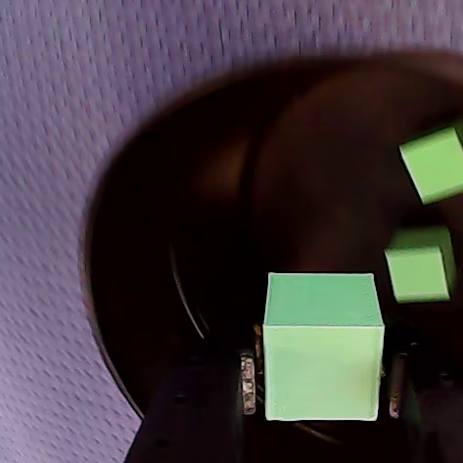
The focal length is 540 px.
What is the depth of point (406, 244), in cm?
21.8
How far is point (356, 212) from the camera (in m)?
0.240
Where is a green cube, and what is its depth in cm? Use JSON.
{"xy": [420, 259], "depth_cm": 21.0}
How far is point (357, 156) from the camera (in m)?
0.229
